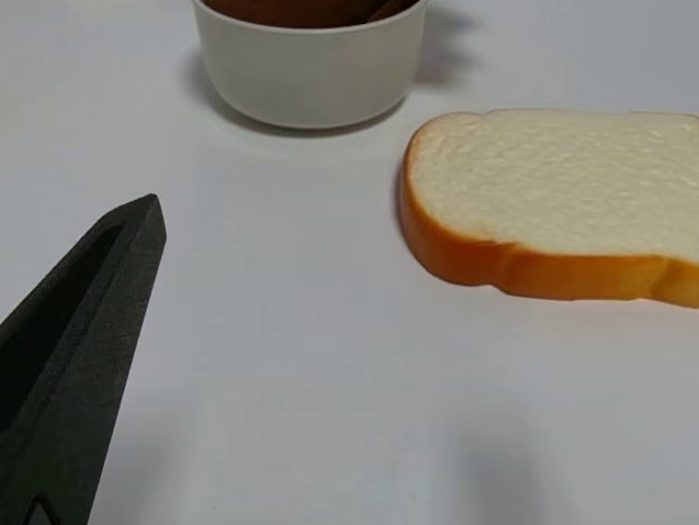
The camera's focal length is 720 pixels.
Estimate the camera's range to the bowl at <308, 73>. 0.311 metres
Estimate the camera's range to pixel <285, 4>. 0.331 metres
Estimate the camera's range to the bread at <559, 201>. 0.271 metres
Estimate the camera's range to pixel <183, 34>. 0.427 metres
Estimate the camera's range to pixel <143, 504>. 0.203 metres
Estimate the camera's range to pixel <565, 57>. 0.410 metres
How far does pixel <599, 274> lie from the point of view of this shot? 0.256 metres
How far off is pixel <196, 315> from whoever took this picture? 0.258 metres
